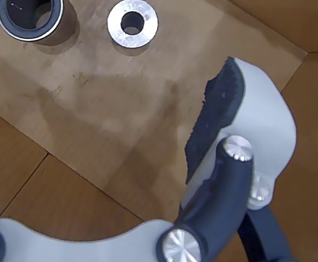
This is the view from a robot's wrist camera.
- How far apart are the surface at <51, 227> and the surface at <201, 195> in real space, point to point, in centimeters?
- 14.2 centimeters.
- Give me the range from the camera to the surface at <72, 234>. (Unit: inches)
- 7.8 inches.
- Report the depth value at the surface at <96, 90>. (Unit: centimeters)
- 24.9 centimeters.
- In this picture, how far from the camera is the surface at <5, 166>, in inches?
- 7.8 inches.
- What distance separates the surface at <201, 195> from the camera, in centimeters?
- 8.2 centimeters.
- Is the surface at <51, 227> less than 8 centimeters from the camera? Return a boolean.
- False
